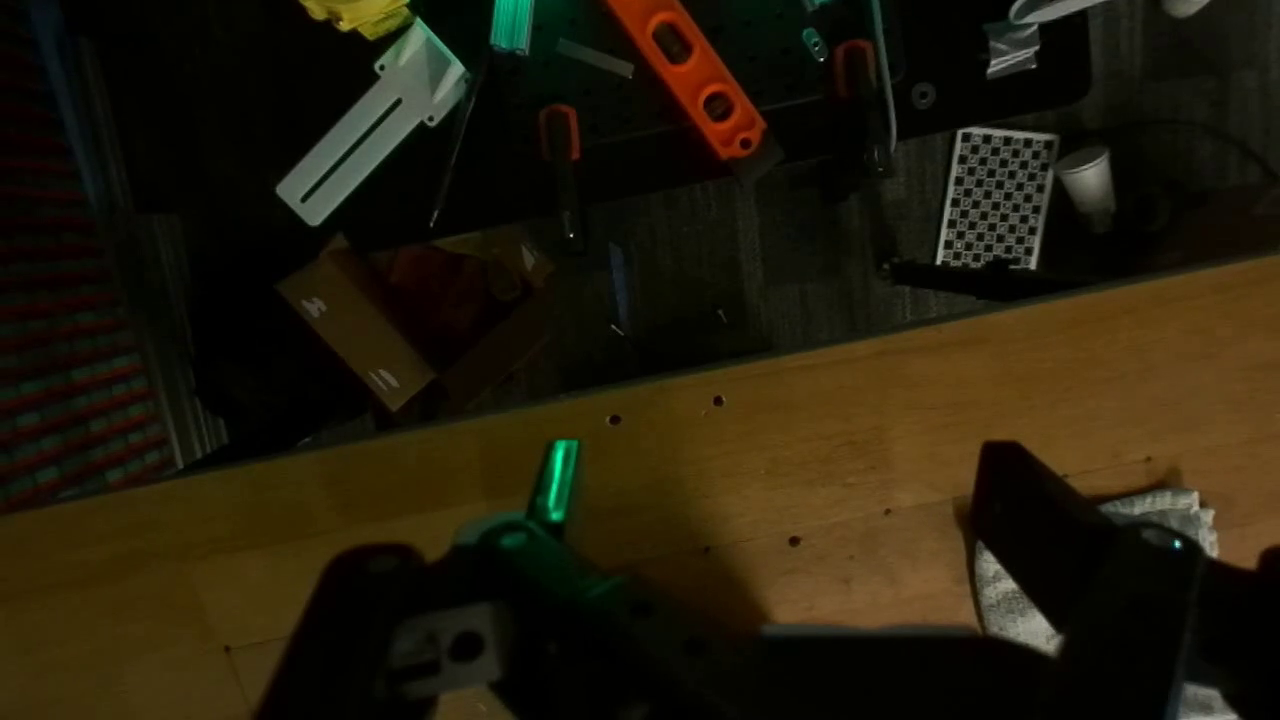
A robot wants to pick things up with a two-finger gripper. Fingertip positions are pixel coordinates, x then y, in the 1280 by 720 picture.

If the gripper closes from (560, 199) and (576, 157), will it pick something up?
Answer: No

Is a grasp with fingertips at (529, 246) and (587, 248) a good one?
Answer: No

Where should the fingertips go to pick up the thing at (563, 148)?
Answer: [[546, 180], [589, 176]]

